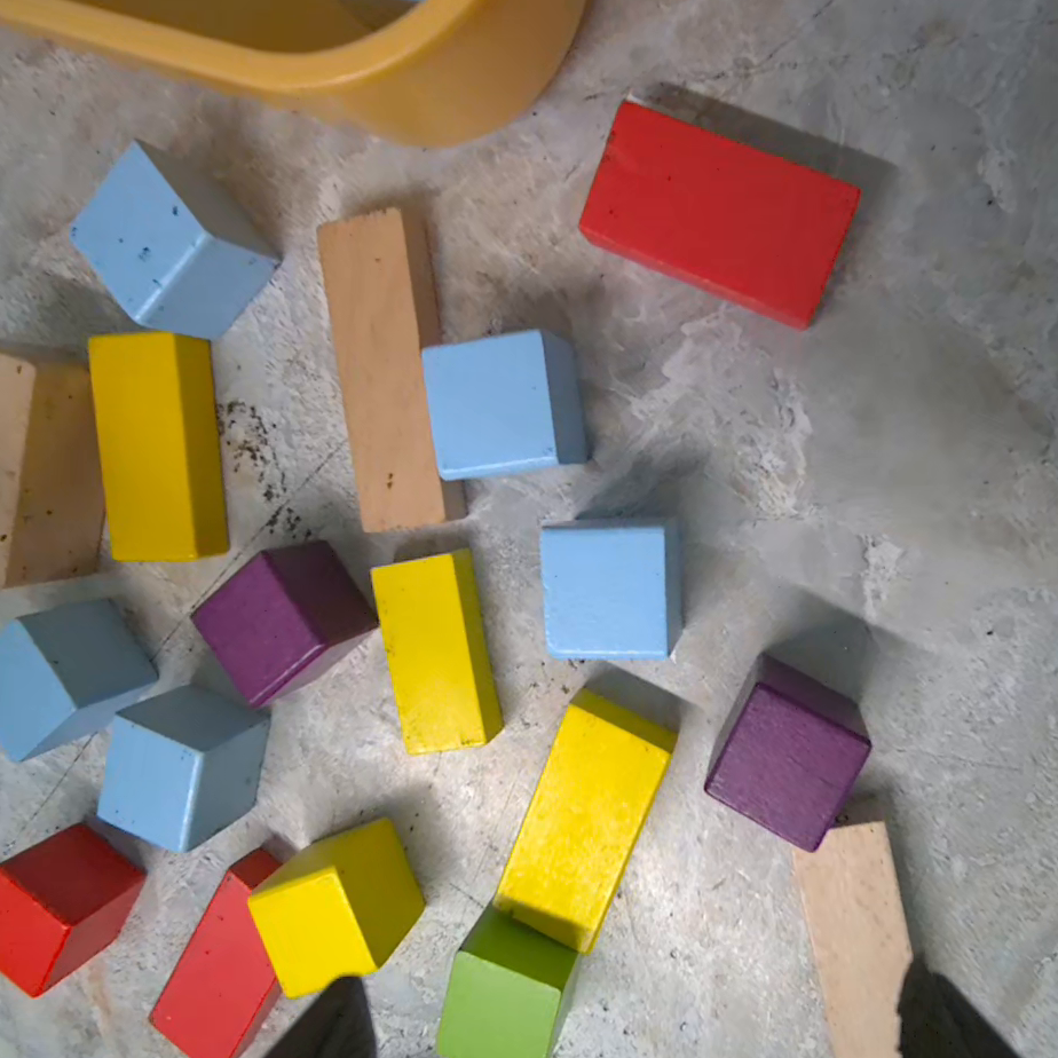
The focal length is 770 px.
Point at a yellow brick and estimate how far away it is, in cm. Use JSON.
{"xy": [154, 389], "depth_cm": 21.3}
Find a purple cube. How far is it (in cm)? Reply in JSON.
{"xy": [283, 618], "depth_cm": 19.7}
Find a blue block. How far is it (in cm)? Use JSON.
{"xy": [168, 241], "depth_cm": 18.9}
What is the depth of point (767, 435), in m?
0.20
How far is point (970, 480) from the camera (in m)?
0.19
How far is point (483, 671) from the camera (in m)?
0.21
